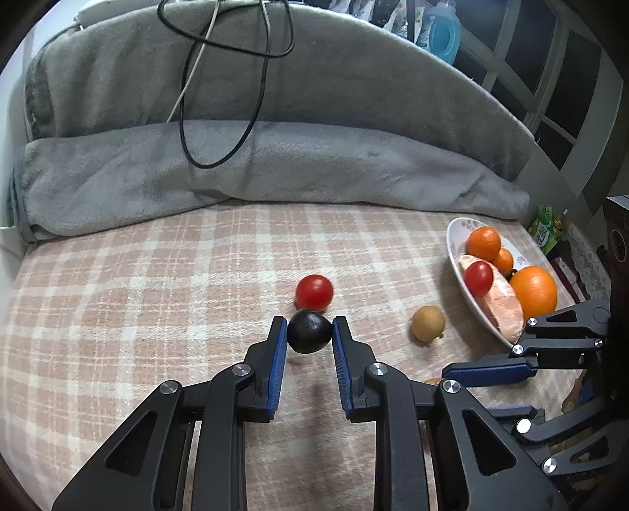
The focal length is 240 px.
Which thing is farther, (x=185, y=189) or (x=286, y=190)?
(x=286, y=190)

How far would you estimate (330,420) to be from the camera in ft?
0.388

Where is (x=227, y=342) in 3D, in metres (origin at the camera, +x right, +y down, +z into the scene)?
(-0.051, 0.050, 0.137)

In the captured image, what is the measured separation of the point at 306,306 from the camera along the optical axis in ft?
0.508

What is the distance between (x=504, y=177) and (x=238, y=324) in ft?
1.822

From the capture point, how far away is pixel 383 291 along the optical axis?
19.1cm

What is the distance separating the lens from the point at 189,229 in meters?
0.189

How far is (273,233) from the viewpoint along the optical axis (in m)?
0.207

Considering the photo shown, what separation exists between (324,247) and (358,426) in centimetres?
14.3

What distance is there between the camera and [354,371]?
8.0 cm

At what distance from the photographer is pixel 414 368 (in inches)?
5.91

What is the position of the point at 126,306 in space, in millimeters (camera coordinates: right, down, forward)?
(-128, 32, 131)

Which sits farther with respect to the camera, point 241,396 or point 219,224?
point 219,224

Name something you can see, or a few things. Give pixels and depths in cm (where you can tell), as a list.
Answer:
- red tomato (313, 292): 15.3 cm
- grey blanket (275, 169): 20.7 cm
- black cable (247, 131)
- plate (456, 252)
- dark round fruit (309, 331): 11.7 cm

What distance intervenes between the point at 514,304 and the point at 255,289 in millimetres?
227

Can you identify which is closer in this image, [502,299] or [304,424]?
[304,424]

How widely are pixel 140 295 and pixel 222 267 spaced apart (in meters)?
0.067

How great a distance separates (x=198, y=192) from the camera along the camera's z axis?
0.198 metres
